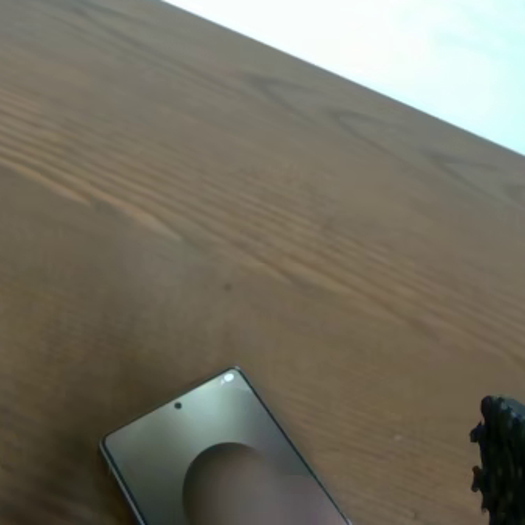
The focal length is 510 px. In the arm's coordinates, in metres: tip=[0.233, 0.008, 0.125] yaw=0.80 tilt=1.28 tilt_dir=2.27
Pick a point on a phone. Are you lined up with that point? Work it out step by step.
Phone: at (206, 463)
Going straight down, the gripper lands: below the image
Error right in the image ≈ 0.030 m
Error up in the image ≈ 0.048 m
Image right, in the arm's axes = (cos(yaw), sin(yaw)) = (cos(0.80), sin(0.80)) = (0.697, 0.717)
Image up, in the arm's axes = (-sin(yaw), cos(yaw)) = (-0.717, 0.697)
Move = error right · image right + error up · image up = 0.030 · (0.697, 0.717) + 0.048 · (-0.717, 0.697) = (-0.014, 0.055) m
Goal = tip + move = (0.233, 0.008) + (-0.014, 0.055) = (0.219, 0.063) m
Distance to move = √((-0.014)² + 0.055²) = 0.057 m
Lined up (within 0.02 m)? 0.057 ≥ 0.02, so no
